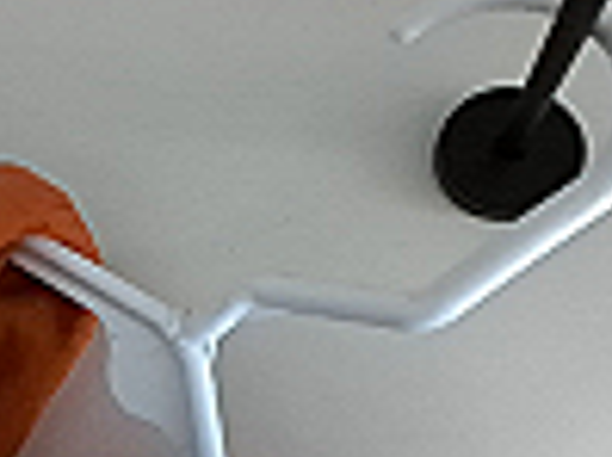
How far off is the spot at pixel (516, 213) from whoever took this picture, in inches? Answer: 7.4 in
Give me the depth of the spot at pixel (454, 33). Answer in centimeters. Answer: 20.6 cm
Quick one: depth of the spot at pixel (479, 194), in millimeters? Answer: 188 mm
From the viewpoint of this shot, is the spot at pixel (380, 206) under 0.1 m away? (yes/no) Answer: No
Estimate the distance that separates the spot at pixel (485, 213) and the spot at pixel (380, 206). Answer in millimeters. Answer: 33 mm
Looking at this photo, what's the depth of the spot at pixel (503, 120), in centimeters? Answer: 19.3 cm
